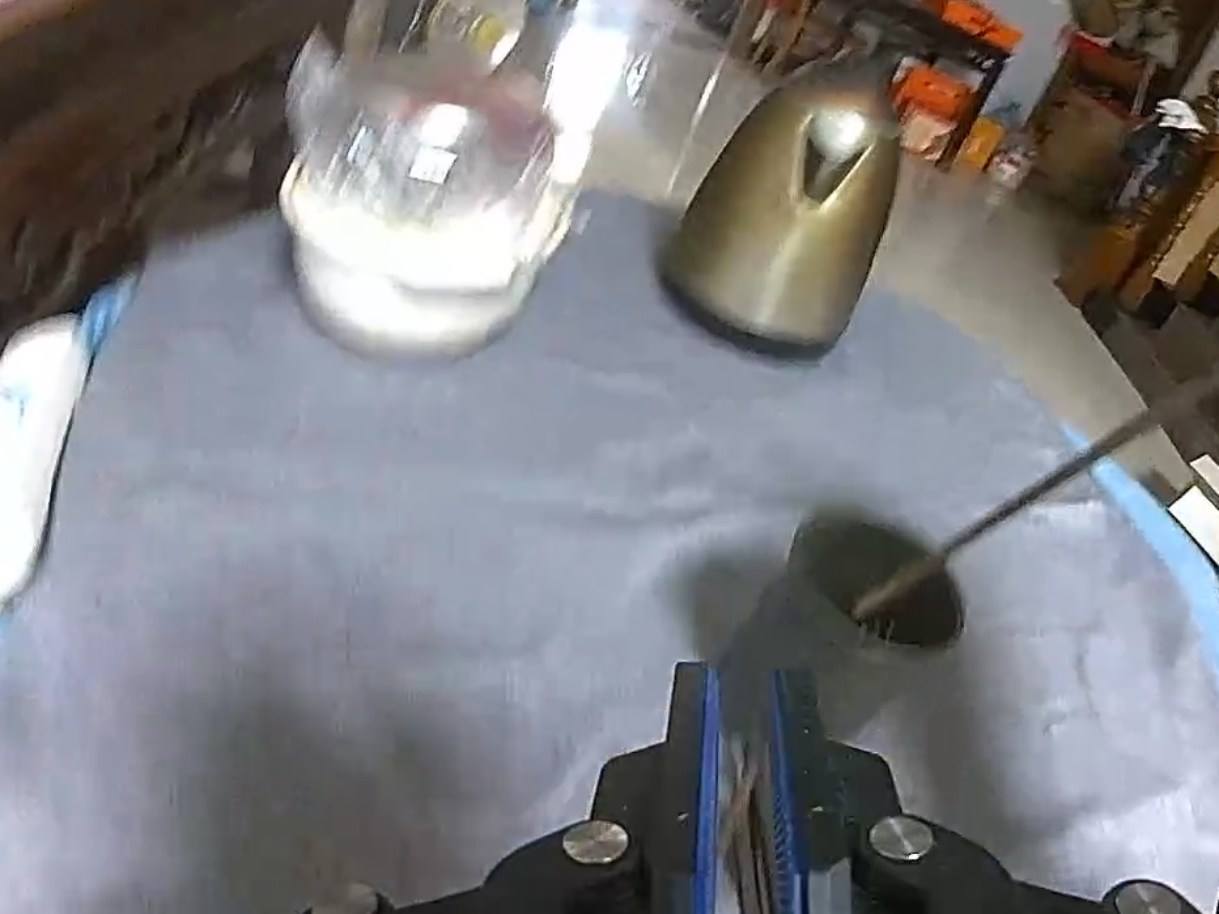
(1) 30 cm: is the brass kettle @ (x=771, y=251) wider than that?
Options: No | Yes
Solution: No
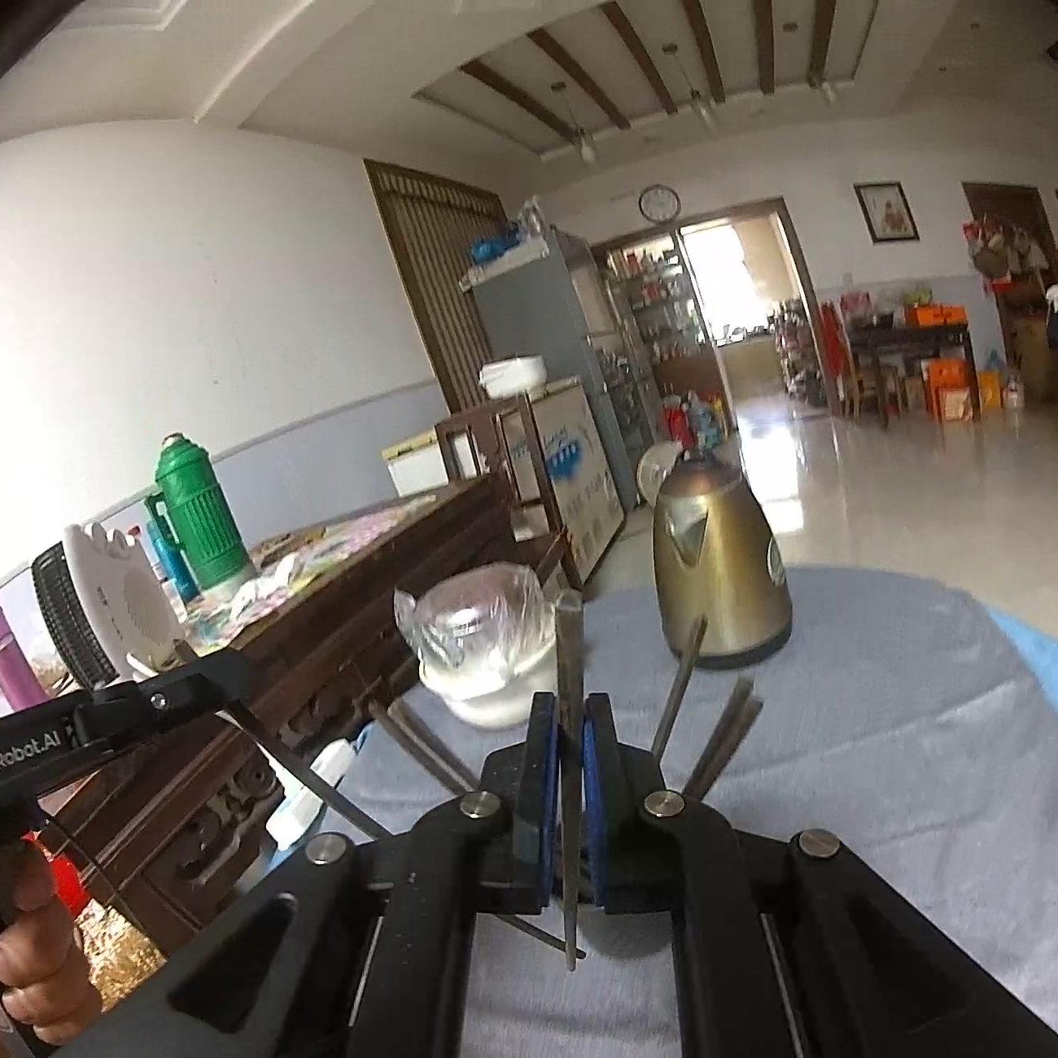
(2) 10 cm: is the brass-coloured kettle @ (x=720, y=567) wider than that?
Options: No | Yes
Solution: Yes
